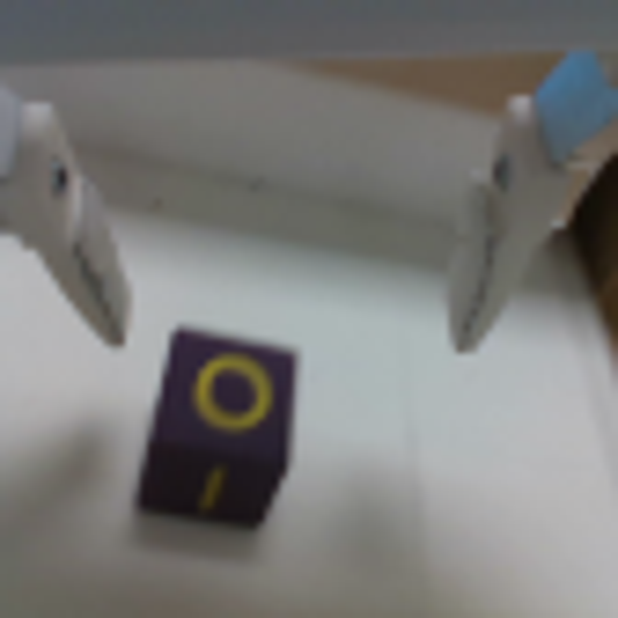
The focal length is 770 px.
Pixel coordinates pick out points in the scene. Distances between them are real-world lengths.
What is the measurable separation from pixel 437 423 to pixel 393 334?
37mm

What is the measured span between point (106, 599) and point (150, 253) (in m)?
0.120

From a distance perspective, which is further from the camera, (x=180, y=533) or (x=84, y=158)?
(x=84, y=158)

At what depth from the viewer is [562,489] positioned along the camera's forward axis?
25.5 centimetres

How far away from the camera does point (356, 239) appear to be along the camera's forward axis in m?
0.304

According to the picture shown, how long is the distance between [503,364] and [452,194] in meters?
0.075

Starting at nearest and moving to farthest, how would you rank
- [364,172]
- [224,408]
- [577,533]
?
[224,408]
[577,533]
[364,172]

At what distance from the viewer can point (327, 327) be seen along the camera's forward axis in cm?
26.9

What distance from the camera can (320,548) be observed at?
0.711 ft

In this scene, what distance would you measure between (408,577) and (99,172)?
0.178 metres

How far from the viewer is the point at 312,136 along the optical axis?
28.8 cm

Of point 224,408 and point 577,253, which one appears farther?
point 577,253

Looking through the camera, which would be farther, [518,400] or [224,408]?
[518,400]

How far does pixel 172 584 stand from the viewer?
0.200 m

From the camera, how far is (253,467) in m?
0.193

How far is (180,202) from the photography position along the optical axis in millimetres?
291

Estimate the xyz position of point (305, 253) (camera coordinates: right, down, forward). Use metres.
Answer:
(-0.004, -0.021, 0.292)

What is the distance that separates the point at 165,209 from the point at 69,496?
118mm

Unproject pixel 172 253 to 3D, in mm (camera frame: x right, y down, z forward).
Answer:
(-51, -20, 273)

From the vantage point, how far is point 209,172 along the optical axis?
0.992ft

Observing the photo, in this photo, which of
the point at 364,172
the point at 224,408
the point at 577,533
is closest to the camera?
the point at 224,408

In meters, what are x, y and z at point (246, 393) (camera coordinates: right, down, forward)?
(-0.018, 0.022, 0.201)

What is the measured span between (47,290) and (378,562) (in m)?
0.131
